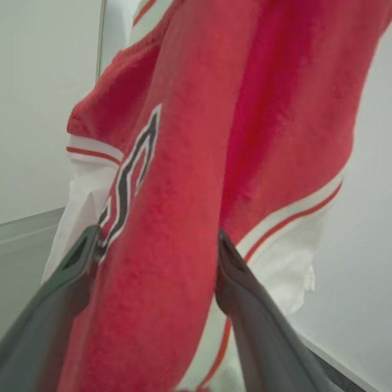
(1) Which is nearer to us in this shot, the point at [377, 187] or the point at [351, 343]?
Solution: point at [377, 187]
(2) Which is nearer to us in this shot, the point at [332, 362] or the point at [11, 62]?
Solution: point at [11, 62]
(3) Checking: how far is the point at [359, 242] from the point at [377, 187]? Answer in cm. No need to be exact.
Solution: 12
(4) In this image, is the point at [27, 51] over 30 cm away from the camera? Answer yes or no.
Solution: yes
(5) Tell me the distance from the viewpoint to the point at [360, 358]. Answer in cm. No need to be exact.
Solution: 62
